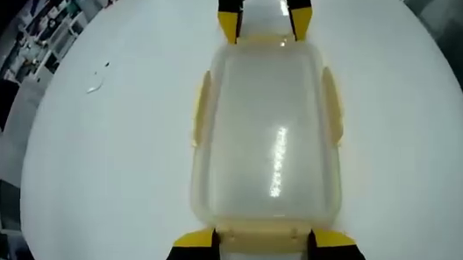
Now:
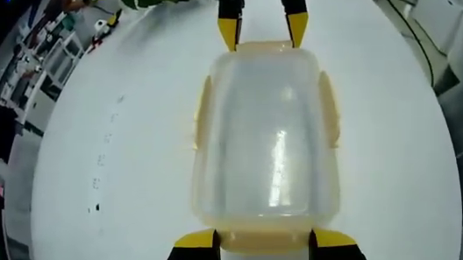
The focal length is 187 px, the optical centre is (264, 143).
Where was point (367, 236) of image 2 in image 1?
[352, 34]
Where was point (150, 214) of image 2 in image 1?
[162, 40]
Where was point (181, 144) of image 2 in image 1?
[199, 4]
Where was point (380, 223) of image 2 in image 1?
[361, 31]
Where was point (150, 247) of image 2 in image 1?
[152, 60]
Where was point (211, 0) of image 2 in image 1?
out of view
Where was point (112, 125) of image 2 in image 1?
[137, 18]
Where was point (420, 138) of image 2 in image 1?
[385, 8]
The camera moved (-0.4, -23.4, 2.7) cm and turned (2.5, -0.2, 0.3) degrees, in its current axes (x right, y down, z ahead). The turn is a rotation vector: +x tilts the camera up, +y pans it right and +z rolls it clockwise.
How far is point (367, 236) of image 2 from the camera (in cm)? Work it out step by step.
Same point in image 1: (352, 34)
Lens distortion: too large to triangulate
Estimated depth: about 16.5 cm
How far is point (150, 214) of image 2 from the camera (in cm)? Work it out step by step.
Same point in image 1: (162, 40)
Lens distortion: too large to triangulate
Estimated depth: about 19.4 cm
